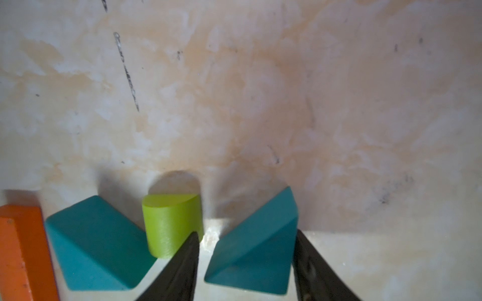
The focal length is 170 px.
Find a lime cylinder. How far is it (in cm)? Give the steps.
Location: (173, 212)
Endpoints: (145, 227), (202, 222)
Size in pixels = √((202 - 145)² + (227 - 222)²) = 57 px
Real size ≈ 3.2 cm
Depth = focal length · real size / size in pixels = 170 · 3.2 / 57 = 9.5 cm
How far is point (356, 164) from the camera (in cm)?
9.4
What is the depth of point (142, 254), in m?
0.102
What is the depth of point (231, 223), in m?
0.107
